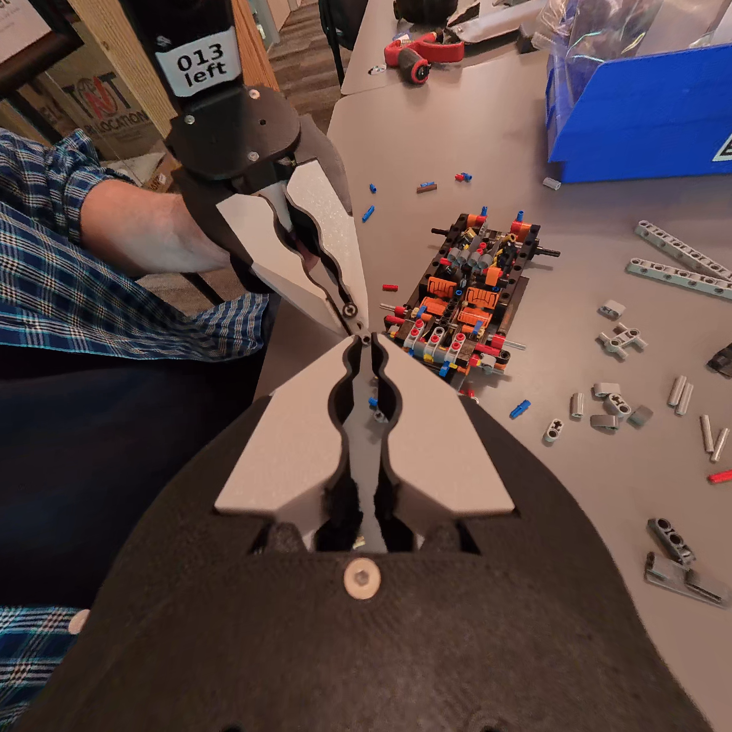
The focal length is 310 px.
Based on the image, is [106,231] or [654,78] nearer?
[654,78]

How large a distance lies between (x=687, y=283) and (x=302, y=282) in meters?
0.30

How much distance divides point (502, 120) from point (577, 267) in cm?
26.4

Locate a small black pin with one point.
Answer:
[365,338]

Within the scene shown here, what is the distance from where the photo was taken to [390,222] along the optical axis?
0.36 m

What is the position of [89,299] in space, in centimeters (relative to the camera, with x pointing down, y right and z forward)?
(-5.1, -21.3, 23.6)

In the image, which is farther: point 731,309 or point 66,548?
point 731,309

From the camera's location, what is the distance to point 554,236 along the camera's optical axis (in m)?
0.29

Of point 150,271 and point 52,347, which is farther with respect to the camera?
point 150,271

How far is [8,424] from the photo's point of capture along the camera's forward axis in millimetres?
166

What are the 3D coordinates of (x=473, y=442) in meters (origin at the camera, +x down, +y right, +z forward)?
(0.020, 0.028, 0.079)

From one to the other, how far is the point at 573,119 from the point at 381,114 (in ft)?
1.04

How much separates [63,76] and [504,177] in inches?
117.07

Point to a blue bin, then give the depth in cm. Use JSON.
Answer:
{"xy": [633, 119], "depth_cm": 25.8}

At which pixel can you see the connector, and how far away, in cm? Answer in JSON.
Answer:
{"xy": [349, 310], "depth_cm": 15.7}

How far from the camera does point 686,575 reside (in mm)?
165

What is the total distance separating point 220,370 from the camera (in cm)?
31.3

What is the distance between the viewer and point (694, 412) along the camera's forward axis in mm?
202

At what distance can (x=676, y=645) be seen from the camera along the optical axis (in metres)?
0.16

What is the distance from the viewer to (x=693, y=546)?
0.17m
